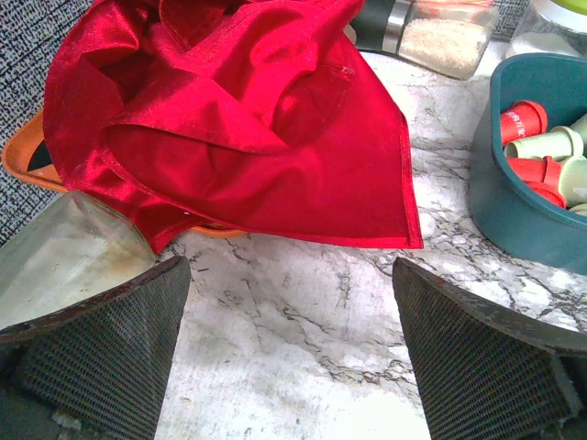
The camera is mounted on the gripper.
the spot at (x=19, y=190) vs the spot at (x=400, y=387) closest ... The spot at (x=400, y=387)
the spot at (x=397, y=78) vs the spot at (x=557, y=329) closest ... The spot at (x=557, y=329)
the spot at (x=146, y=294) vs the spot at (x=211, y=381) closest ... The spot at (x=146, y=294)
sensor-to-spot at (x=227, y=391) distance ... 195 mm
